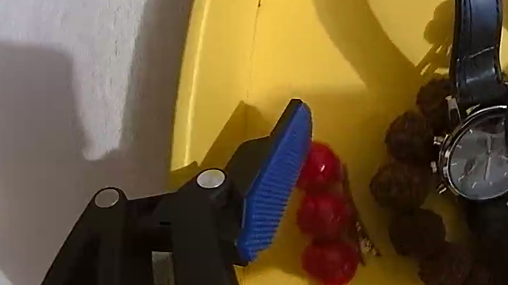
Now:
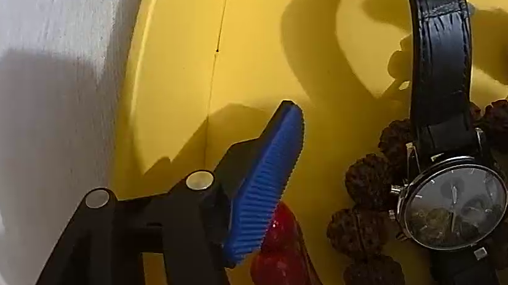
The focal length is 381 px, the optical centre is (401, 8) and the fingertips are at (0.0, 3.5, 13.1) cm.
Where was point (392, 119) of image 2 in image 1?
[429, 79]
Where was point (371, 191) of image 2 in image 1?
[414, 143]
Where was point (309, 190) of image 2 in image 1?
[352, 139]
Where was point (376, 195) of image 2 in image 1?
[419, 147]
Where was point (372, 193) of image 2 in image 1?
[414, 145]
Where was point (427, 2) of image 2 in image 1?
out of view
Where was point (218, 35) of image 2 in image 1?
out of view
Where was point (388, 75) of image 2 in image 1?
[424, 41]
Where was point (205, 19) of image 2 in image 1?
out of view
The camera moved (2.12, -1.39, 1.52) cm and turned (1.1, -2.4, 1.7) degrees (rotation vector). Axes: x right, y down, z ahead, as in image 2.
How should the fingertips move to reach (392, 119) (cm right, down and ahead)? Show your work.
Same point in image 1: (429, 79)
Lens distortion: small
With the camera's turn undone = (429, 79) rotated by (-1.1, 2.4, -1.7) degrees = (447, 86)
Parallax in x = 447 − 392 = 55 px
Pixels from centre = 447 − 401 = 46 px
Depth = (focal length × move right − pixels from centre × move ahead) / parallax = (381 × 2.12 − 46 × 1.52) / 55 = (807.72 − 69.92) / 55 = 737.8 / 55 = 13.4 cm
Right of the camera = (x − centre x) × depth / focal length = (392 − 401) × 13.4 / 381 = -0.3 cm
Down from the camera = (y − centre y) × depth / focal length = (119 − 8) × 13.4 / 381 = 3.9 cm
Offset = (right, down, depth) − fingertips = (-0.3, 3.9, 13.4) − (0.0, 3.5, 13.1) = (-0.3, 0.4, 0.3) cm
Would closing now pinch that exact spot? yes
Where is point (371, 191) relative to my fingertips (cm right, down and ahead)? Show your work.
Same point in image 1: (414, 143)
Lens distortion: noticeable, but triangulation still works here
With the camera's turn undone = (414, 143) rotated by (-1.1, 2.4, -1.7) degrees = (434, 151)
Parallax in x = 434 − 371 = 63 px
Pixels from centre = 434 − 401 = 33 px
Depth = (focal length × move right − pixels from centre × move ahead) / parallax = (381 × 2.12 − 33 × 1.52) / 63 = (807.72 − 50.16) / 63 = 757.56 / 63 = 12.0 cm
Right of the camera ≈ -1.0 cm
Down from the camera ≈ 6.3 cm
Offset = (right, down, depth) − fingertips = (-1.0, 6.3, 12.0) − (0.0, 3.5, 13.1) = (-1.0, 2.8, -1.1) cm
Would closing now pinch that exact spot? no
